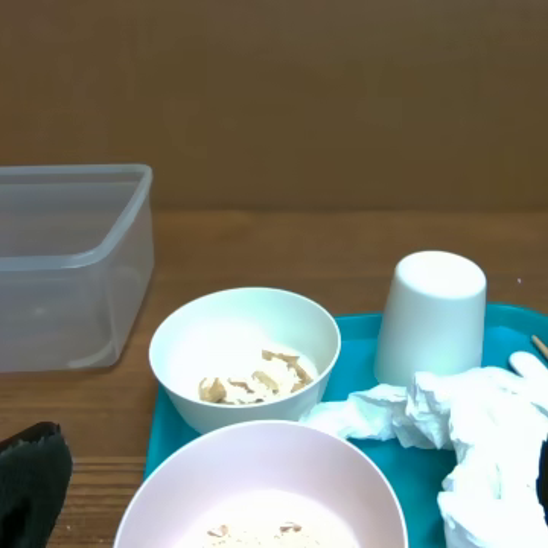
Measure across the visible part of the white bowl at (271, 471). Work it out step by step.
Actual size ≈ 11.1 cm
Opposite edges: (142, 484), (388, 484)
Apparent size = 388 − 142 = 246 px
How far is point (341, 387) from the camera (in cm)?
34.4
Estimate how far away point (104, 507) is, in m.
0.267
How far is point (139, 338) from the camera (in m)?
0.395
